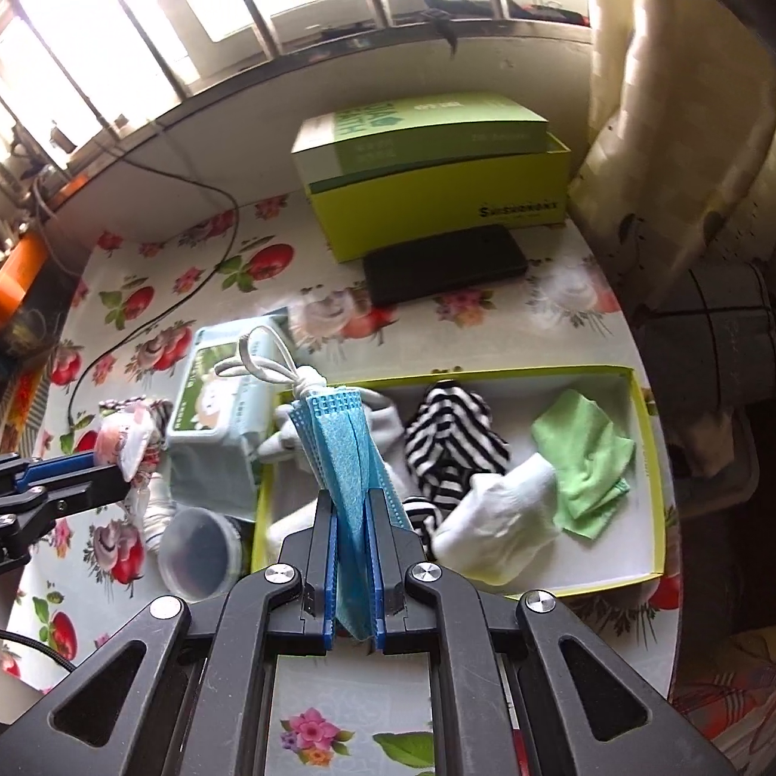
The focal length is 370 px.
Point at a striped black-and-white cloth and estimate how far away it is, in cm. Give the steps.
Location: (452, 442)
Edges: (409, 472), (490, 413)
Span in pixels = sqrt((490 - 409)**2 + (472 - 413)**2) = 100 px
True span ~ 6.9 cm
Depth = focal length * true span / span in pixels = 370 * 6.9 / 100 = 25.5 cm
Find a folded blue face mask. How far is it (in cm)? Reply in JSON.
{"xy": [347, 454], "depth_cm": 11.5}
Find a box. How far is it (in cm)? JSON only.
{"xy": [646, 412], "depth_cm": 19.4}
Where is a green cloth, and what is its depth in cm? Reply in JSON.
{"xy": [586, 466], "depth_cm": 21.2}
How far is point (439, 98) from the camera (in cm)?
29.5
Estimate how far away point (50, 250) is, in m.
0.505
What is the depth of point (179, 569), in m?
0.229
